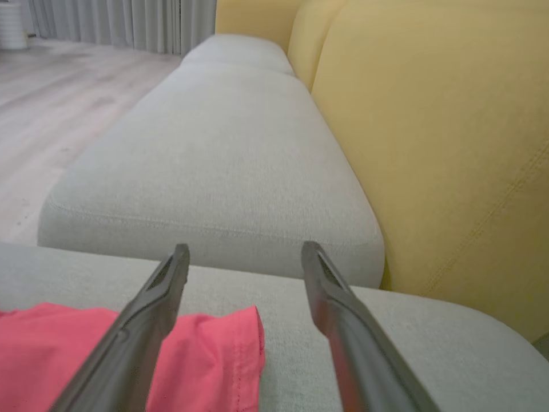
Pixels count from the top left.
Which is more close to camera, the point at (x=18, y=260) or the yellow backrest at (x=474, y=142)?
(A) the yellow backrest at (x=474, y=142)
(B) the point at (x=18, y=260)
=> B
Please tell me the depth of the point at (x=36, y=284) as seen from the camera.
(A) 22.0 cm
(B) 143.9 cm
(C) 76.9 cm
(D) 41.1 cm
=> A
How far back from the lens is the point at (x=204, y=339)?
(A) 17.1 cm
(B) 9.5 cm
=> A
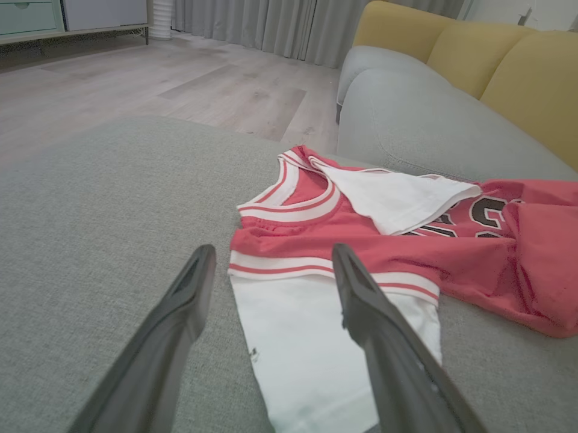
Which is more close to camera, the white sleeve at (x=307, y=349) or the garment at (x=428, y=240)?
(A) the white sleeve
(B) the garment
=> A
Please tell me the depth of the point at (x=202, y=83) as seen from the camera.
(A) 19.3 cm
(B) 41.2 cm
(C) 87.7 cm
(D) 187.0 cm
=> D
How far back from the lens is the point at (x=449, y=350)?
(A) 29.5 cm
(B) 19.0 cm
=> B
